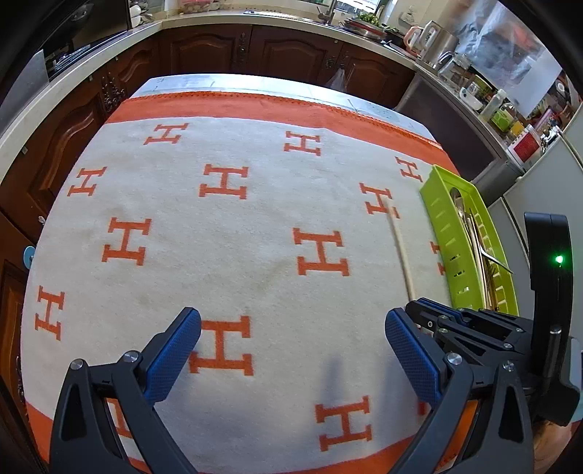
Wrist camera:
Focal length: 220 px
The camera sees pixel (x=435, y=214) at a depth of 24.4cm.
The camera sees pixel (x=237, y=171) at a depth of 21.3cm.
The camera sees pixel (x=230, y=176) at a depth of 20.8cm.
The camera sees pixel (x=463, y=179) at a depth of 25.9cm.
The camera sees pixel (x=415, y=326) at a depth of 8.7cm.
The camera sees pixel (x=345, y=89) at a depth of 79.5cm.
